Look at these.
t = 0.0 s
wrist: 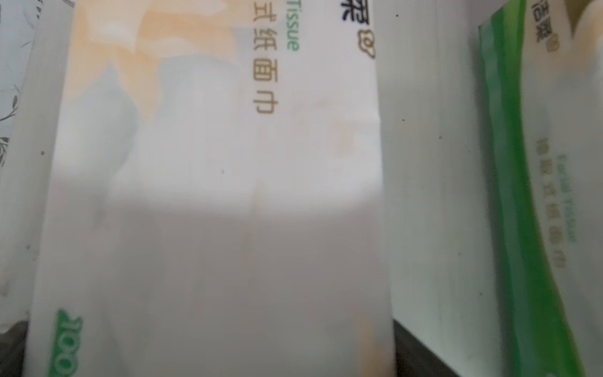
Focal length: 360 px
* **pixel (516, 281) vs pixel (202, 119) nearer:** Pixel (202, 119).
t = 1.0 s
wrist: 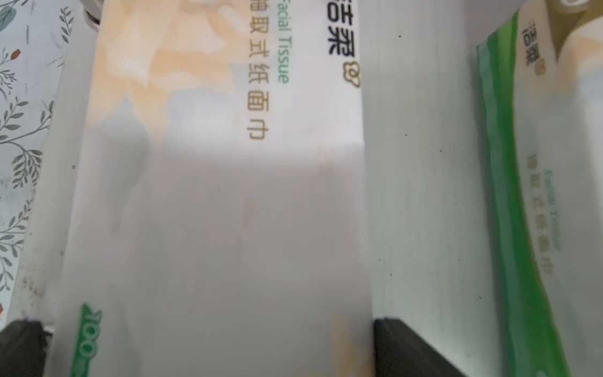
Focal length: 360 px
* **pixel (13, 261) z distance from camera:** 7.7 inches.
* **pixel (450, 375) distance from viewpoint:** 3.4 inches.
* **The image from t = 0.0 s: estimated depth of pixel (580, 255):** 4.6 inches.
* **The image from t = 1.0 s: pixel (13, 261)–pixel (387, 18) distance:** 9.6 inches.
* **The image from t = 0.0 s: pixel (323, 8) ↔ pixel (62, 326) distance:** 3.4 inches.
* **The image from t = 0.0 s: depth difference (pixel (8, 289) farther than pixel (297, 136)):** 1.5 inches.
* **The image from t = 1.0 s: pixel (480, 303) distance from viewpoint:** 6.2 inches.
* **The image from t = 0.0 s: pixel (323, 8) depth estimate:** 3.4 inches.
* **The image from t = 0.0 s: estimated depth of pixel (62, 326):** 2.6 inches.
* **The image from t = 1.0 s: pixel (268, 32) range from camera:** 4.2 inches.
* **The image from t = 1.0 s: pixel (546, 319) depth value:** 5.3 inches.
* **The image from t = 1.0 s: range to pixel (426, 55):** 6.6 inches.
